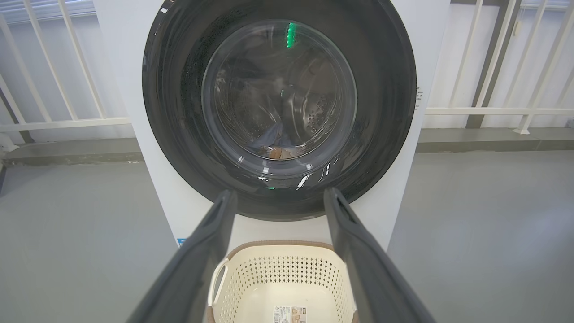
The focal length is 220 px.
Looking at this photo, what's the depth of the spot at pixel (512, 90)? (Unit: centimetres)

Maybe 117.3 centimetres.

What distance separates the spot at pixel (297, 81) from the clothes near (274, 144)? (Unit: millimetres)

It comes to 136 millimetres.

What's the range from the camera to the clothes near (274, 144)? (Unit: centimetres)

Somewhere near 46.3 centimetres.

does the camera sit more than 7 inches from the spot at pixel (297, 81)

Yes.

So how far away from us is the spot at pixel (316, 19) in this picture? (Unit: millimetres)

Maybe 324 millimetres.

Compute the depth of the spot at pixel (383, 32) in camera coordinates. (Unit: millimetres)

321 millimetres, roughly.

